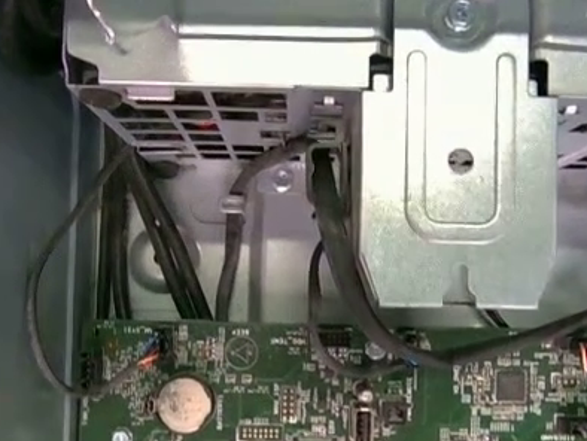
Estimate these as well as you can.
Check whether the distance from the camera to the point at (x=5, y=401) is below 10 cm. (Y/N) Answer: N
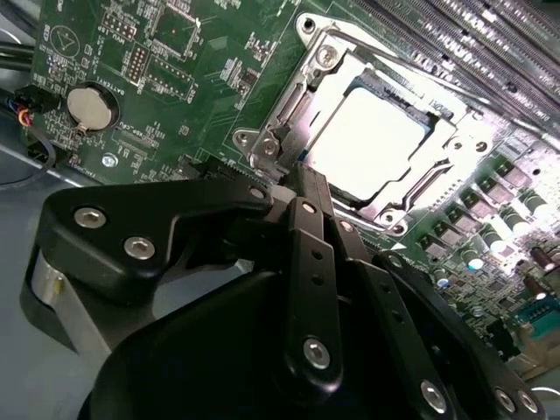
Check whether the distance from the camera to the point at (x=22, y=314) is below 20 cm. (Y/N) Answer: Y
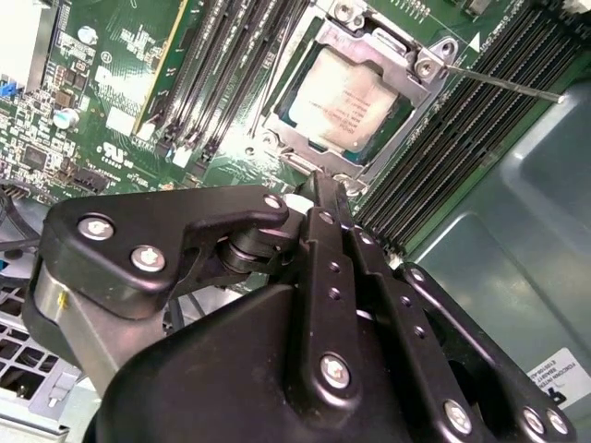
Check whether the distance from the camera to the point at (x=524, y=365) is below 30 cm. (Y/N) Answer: Y
